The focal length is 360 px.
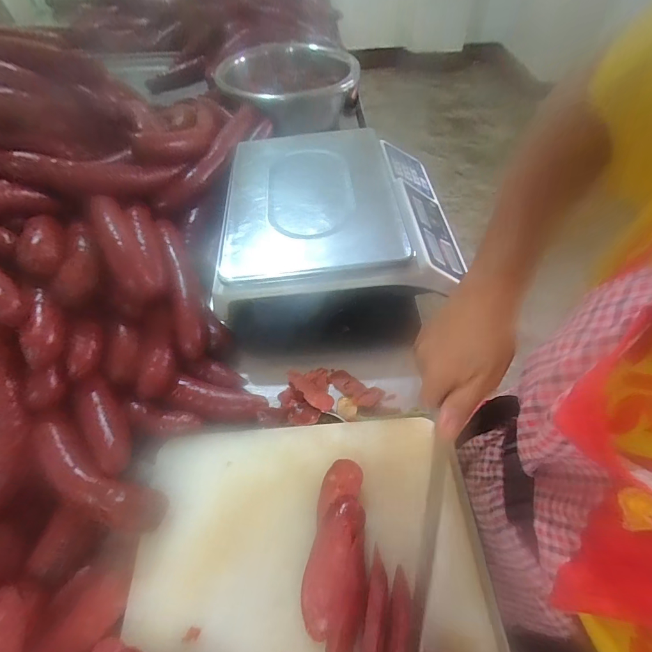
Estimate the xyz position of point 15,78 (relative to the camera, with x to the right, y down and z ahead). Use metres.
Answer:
(-0.378, -0.300, 0.463)

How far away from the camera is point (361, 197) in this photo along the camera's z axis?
0.477m

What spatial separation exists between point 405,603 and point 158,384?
0.309 meters

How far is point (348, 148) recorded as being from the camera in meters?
0.560

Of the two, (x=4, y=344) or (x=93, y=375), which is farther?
(x=93, y=375)

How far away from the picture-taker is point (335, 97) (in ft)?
2.501

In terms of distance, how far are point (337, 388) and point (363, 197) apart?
0.251m

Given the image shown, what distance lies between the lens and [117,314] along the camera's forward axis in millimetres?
401

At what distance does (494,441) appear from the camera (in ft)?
1.072

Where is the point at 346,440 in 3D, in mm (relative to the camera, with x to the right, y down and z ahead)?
(22, 120, 366)

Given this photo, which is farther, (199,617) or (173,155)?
(173,155)

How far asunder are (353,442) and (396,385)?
0.095 meters

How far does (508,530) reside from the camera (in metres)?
0.280

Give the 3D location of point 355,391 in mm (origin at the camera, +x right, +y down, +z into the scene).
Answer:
(35, 78, 420)

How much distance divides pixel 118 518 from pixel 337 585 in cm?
19.2

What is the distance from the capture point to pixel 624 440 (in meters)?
0.176

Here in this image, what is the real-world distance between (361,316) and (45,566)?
0.421m

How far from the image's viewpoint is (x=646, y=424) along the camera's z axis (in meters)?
0.168

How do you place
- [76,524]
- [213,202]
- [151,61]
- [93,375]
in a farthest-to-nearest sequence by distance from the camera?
1. [151,61]
2. [213,202]
3. [93,375]
4. [76,524]

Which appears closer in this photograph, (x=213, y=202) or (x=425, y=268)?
(x=425, y=268)

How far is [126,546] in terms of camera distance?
33.4 cm

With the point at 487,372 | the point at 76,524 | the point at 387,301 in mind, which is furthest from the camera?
the point at 387,301

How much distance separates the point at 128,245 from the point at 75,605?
338 mm
